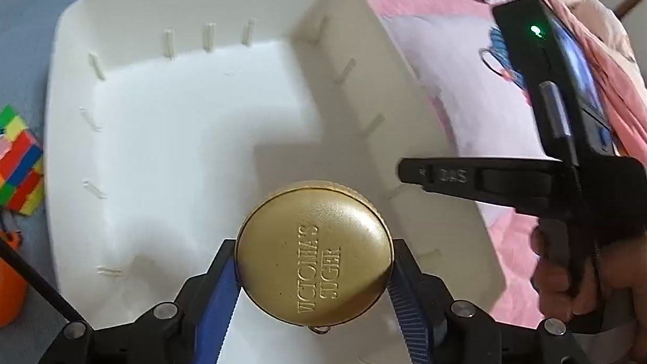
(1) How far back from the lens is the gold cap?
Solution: Close to 104mm.
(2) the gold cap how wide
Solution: 53mm
